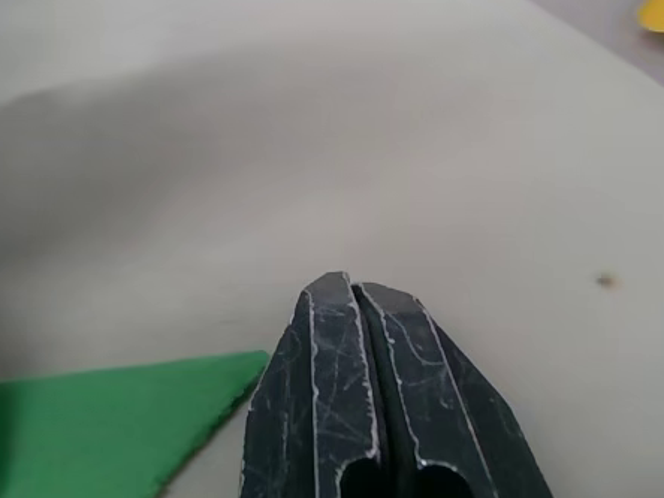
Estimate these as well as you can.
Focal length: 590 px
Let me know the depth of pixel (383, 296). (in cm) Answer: 8.7 centimetres
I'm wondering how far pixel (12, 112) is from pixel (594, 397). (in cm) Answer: 13.9 centimetres
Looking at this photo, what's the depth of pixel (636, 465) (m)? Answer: 0.089 metres
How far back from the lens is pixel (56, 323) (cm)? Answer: 10.1 centimetres
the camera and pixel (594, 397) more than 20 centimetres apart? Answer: No
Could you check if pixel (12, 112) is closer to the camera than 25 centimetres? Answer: Yes
